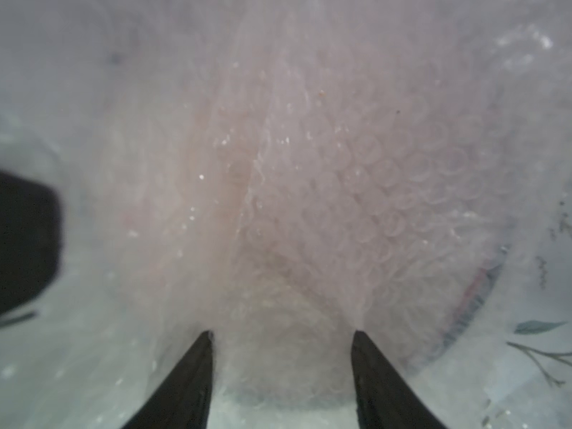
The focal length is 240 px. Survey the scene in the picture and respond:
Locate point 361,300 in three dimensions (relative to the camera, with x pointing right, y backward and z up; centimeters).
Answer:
(3.6, -11.6, -3.8)

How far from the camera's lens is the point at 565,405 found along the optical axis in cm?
12.0

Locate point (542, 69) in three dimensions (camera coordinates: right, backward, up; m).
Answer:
(0.118, -0.110, 0.062)

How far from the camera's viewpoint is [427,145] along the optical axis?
105 mm

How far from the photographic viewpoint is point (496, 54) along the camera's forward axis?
0.108 m

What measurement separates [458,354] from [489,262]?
0.044m

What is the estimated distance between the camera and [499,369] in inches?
4.75

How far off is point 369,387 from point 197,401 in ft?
0.182

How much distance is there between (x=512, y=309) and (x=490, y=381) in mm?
35

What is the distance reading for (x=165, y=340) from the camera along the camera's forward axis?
12.0 centimetres

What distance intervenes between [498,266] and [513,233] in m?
0.016

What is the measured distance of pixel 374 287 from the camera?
4.56 inches

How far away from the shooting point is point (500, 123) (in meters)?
0.110

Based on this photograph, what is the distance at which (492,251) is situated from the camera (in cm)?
11.5
